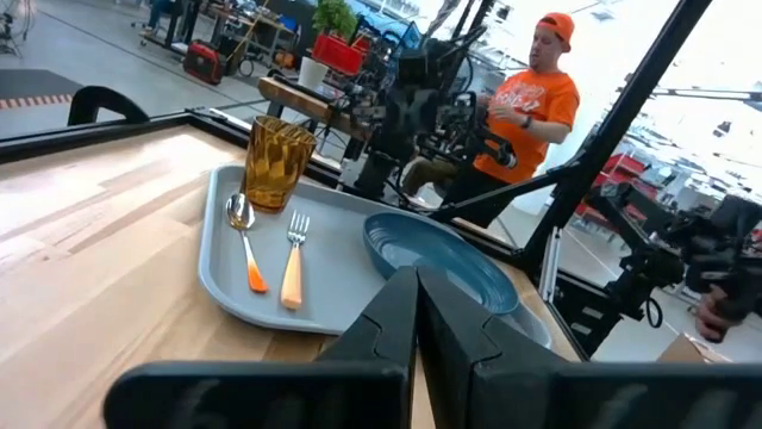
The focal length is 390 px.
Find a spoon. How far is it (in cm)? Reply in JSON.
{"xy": [239, 207], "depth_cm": 49.4}
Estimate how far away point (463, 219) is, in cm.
85.0
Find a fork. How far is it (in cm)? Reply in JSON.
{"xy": [300, 219], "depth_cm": 57.2}
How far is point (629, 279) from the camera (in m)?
0.792
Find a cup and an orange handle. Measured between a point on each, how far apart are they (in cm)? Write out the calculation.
Cup: at (281, 143), depth ≈ 50.9 cm
Orange handle: at (257, 285), depth ≈ 38.9 cm
Difference in the image plane ≈ 16.6 cm
Depth difference = 50.9 − 38.9 = 12.0 cm
Distance = √(difference in the image plane² + depth difference²) = √(16.6² + 12.0²) = 20.5 cm
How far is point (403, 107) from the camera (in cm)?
57.6
